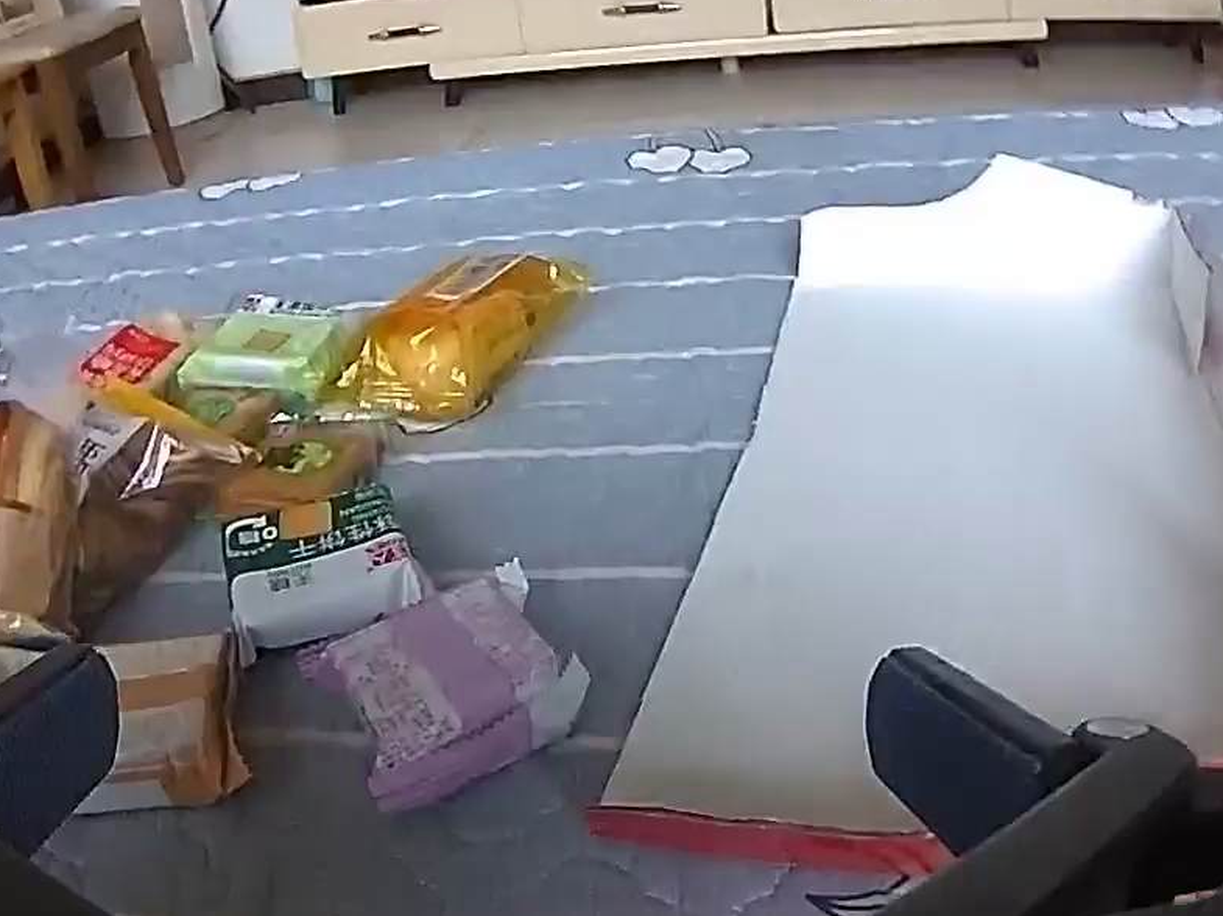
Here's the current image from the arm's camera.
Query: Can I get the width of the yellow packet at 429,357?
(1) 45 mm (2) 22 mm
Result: (1)
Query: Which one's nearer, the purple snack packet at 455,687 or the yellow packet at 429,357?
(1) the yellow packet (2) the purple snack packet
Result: (2)
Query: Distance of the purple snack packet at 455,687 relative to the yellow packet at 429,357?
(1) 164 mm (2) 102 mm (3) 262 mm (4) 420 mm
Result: (1)
